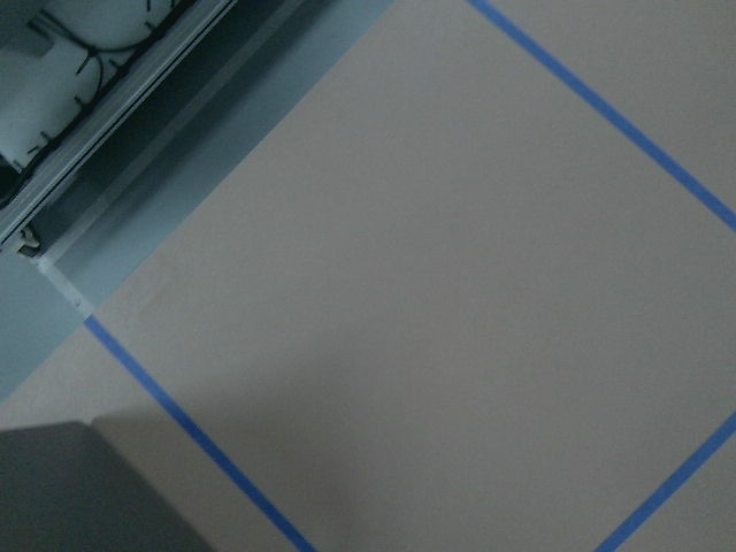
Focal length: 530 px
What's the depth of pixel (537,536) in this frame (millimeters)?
roughly 386 millimeters
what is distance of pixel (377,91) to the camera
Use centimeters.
roughly 40.2 centimeters
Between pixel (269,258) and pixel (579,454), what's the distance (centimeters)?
roughly 26.8 centimeters
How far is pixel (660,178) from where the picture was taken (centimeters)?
roughly 38.5 centimeters
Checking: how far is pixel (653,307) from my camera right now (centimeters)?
roughly 38.3 centimeters
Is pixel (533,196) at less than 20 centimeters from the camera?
no
